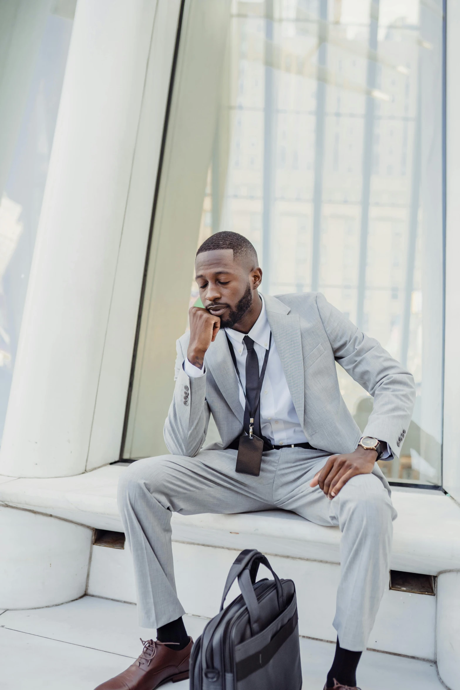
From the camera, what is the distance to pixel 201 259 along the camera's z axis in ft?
5.33

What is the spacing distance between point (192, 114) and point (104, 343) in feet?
4.99

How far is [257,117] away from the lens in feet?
9.19

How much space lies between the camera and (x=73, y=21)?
2.92m

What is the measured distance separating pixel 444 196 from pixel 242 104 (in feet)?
4.18

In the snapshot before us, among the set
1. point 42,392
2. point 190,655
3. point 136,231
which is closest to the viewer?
point 190,655

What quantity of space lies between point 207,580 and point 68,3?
130 inches

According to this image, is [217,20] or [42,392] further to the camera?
[217,20]

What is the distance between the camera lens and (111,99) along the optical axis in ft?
7.60

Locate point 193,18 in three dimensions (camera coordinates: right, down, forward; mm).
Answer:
(-224, -1975, 2904)

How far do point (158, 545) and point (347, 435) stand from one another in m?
0.67

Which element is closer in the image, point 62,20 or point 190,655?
point 190,655

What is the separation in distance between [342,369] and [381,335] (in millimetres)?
278

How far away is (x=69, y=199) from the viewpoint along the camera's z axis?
221 centimetres

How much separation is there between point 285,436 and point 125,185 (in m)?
1.53

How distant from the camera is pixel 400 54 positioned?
104 inches

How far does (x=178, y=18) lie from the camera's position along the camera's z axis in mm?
2889

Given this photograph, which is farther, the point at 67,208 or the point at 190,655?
the point at 67,208

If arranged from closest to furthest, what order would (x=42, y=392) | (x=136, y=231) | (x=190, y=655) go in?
(x=190, y=655) → (x=42, y=392) → (x=136, y=231)

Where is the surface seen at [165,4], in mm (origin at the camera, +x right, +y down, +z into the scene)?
(-365, -1915, 2697)

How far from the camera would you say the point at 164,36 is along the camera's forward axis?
2711 mm

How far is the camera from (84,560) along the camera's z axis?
1.94 m

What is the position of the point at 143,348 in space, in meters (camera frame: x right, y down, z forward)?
(-0.48, 0.02, 2.67)
